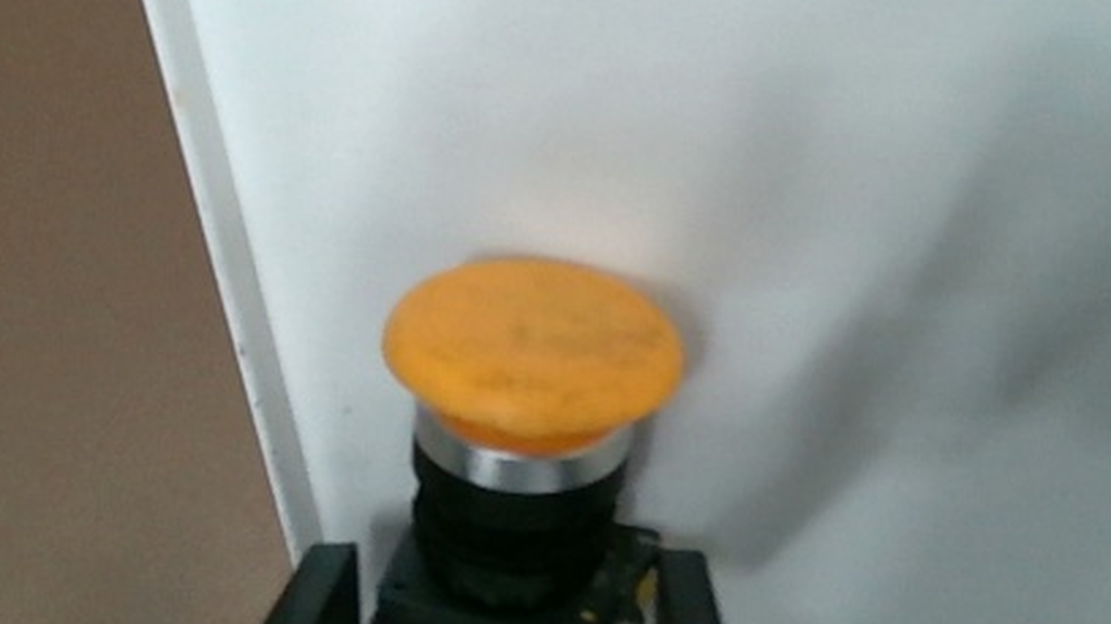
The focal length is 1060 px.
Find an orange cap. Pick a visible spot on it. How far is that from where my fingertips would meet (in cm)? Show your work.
Where the fingertips would meet: at (509, 608), depth ≈ 16.4 cm
Orange cap: at (537, 355), depth ≈ 13.3 cm
Forward = object depth - fingertip depth = 13.3 - 16.4 = -3.1 cm
Right of the fingertips ≈ 0.6 cm
Down from the fingertips ≈ -4.3 cm
Straight-line distance = √(forward² + right² + down²) = √((-3.1)² + 0.6² + (-4.3)²) = 5.3 cm
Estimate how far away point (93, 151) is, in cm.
40.0
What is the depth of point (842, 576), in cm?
15.4
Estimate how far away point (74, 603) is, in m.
0.48
